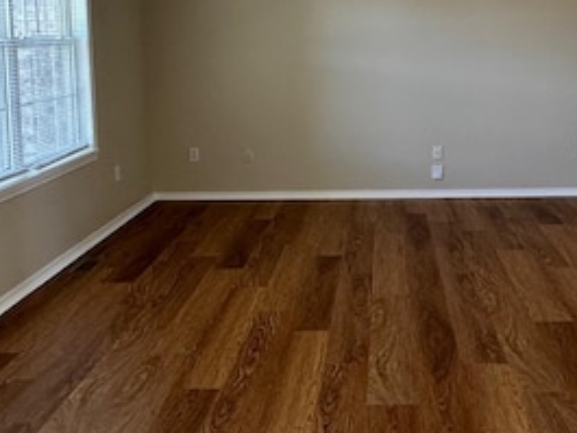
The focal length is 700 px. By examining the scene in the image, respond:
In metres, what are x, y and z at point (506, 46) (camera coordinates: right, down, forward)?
(1.78, -1.38, 5.40)

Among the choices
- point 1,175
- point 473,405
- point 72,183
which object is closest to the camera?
point 473,405

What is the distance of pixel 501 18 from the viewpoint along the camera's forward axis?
17.5ft

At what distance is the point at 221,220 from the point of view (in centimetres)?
538

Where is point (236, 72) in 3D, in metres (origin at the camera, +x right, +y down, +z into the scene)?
(-0.42, -1.20, 5.71)

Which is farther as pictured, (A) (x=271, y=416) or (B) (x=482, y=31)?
(B) (x=482, y=31)

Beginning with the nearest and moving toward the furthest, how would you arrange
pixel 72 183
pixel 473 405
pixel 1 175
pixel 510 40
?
pixel 473 405 < pixel 1 175 < pixel 72 183 < pixel 510 40

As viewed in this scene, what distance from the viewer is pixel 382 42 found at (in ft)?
18.1

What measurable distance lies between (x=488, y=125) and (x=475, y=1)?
1.03 metres

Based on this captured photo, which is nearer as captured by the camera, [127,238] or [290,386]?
[290,386]

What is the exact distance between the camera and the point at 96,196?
4.94 m

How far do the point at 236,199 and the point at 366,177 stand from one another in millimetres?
1103

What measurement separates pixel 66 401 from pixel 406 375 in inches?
51.3

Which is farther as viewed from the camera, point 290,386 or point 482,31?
point 482,31

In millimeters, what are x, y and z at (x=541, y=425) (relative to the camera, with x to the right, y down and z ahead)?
(892, 716, 2509)

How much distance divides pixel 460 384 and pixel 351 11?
3.54m

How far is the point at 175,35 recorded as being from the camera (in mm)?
5697

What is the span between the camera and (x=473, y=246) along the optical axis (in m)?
4.48

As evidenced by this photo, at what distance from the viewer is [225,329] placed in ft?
11.3

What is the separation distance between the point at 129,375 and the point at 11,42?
75.6 inches

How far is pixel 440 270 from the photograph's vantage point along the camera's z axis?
4.08 meters

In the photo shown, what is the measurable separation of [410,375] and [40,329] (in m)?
1.79

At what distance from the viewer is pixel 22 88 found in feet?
13.0
